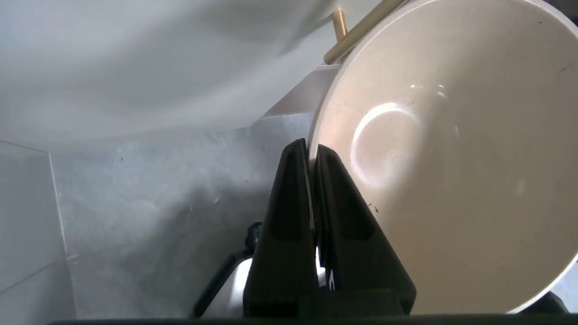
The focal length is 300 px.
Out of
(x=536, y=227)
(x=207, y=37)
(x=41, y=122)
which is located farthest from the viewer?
(x=41, y=122)

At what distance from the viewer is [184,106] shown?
415 millimetres

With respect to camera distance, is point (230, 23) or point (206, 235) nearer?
point (230, 23)

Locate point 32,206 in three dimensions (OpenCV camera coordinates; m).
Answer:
(-0.468, 0.073, 0.538)

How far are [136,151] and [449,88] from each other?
0.695 meters

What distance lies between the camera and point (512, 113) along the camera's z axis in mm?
156

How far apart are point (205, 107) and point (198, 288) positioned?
1.605ft

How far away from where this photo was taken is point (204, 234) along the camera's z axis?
745 millimetres

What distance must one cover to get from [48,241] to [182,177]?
289mm

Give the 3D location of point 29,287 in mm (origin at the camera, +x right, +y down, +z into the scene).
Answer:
(-433, 203, 491)

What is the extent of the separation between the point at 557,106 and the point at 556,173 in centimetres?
3.3

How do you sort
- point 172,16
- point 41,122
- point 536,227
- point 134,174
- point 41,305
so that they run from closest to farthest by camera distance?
1. point 536,227
2. point 172,16
3. point 41,122
4. point 41,305
5. point 134,174

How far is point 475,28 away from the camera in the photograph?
13.4 cm

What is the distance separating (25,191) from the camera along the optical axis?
52.2 cm

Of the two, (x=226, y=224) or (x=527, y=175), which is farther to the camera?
(x=226, y=224)

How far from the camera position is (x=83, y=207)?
2.132 feet

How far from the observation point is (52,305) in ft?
1.827

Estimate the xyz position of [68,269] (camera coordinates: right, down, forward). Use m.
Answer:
(-0.478, 0.225, 0.638)

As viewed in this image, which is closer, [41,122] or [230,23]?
[230,23]

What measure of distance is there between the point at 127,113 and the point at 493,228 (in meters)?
0.410

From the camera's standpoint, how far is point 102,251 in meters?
0.661

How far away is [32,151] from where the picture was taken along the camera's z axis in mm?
485
